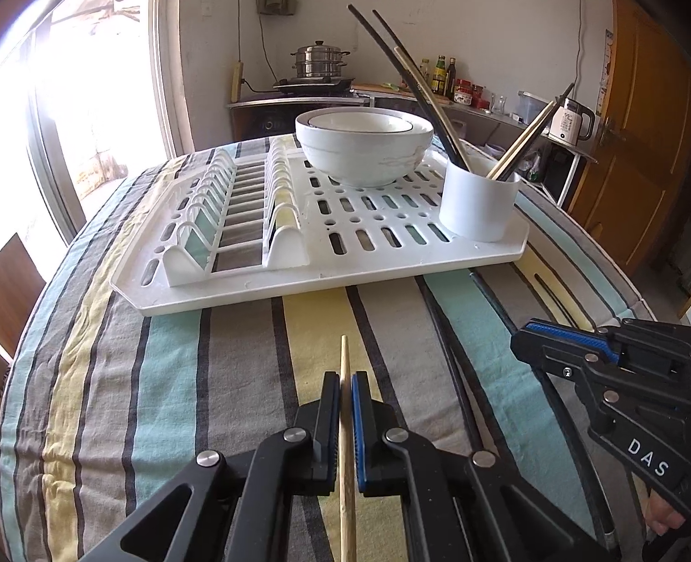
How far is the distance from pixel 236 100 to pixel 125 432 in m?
1.543

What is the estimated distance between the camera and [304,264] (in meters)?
0.199

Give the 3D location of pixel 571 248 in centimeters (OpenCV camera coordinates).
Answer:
(27.7, -4.8, 26.2)

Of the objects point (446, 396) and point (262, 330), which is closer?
point (446, 396)

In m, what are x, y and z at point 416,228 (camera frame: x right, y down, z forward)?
(0.063, -0.048, 0.244)

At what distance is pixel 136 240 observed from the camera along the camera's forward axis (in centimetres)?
21.9

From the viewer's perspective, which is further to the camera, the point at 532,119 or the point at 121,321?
the point at 532,119

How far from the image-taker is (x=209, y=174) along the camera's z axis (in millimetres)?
308

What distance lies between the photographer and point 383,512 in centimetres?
9.4

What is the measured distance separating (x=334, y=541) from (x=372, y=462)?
0.066 metres

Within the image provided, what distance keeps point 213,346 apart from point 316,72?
144.5cm

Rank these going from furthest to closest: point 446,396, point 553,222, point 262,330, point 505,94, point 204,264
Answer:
point 505,94 → point 553,222 → point 204,264 → point 262,330 → point 446,396

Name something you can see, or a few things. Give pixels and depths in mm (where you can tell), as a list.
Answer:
- drying rack (396, 266): 198 mm
- wooden chopstick (344, 353)

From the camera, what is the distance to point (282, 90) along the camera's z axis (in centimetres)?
112.1

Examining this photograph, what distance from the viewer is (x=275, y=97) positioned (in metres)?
1.145

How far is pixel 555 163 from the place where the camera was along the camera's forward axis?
3.775 feet

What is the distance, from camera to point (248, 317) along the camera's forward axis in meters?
0.174

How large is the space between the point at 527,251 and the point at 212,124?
1439 mm
